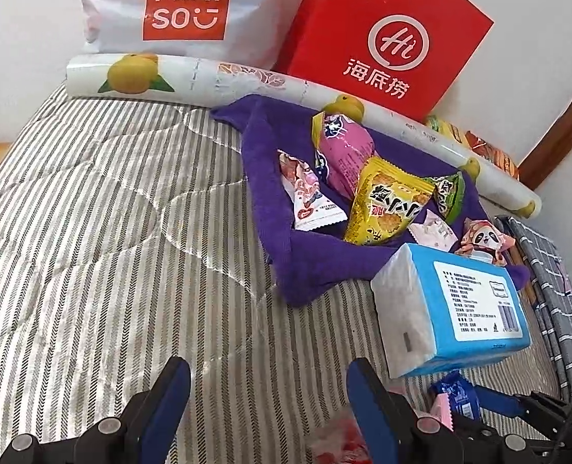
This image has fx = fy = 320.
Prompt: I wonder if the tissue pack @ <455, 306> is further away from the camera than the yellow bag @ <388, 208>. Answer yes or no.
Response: no

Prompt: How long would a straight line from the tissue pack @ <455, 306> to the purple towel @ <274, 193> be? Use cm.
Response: 15.6 cm

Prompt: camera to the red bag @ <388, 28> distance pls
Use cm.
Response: 32.6 cm

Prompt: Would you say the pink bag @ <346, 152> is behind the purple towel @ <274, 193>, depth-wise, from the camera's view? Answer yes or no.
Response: yes

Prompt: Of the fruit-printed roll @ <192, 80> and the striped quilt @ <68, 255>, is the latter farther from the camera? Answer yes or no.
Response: no

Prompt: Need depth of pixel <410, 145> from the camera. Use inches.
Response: 16.2 in

